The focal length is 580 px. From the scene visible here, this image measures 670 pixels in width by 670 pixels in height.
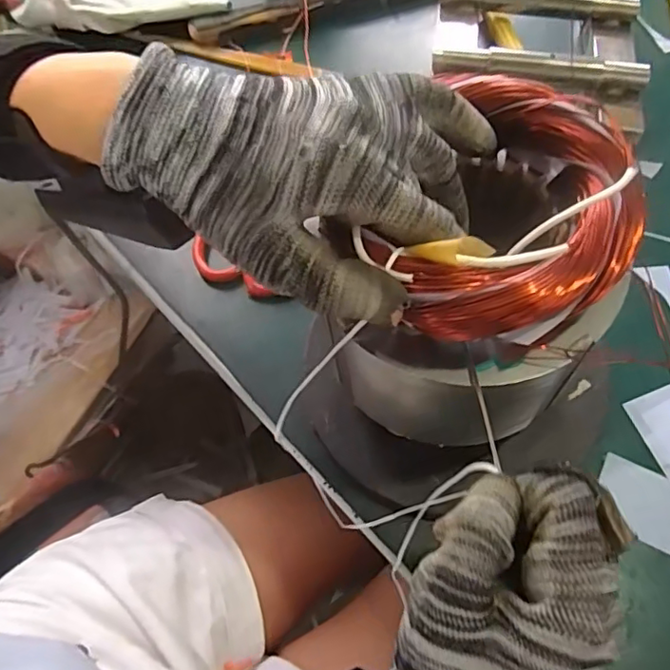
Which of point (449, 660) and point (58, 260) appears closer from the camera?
point (449, 660)

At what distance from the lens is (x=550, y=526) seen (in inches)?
7.16

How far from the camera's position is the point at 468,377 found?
23.7 cm

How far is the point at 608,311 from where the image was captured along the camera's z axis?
24.0 cm

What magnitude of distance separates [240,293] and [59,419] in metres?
0.488

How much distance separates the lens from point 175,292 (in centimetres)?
43.3

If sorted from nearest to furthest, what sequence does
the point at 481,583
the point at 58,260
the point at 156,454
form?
the point at 481,583 < the point at 58,260 < the point at 156,454

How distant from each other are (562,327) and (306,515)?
15.92 inches

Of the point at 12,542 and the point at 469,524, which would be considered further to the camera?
the point at 12,542

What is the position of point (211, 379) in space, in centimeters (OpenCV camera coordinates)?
(-22.6, 8.6, 112.8)

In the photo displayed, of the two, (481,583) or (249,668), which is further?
(249,668)

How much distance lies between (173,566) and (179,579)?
1.1 centimetres

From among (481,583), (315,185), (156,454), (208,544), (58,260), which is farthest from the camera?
(156,454)

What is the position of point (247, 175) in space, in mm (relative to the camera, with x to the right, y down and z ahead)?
(-29, -55, 206)

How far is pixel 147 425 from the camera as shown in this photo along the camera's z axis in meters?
1.111

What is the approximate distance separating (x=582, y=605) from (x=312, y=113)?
7.43 inches

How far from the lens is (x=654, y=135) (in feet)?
1.528

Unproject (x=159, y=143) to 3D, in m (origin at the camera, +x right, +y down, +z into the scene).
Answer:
(-0.059, -0.065, 0.210)

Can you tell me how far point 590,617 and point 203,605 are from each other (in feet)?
1.270

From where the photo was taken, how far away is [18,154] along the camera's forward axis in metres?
0.234

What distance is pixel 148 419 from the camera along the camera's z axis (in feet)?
3.652

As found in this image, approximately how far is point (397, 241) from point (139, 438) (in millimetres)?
991

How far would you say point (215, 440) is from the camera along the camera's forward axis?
3.612ft
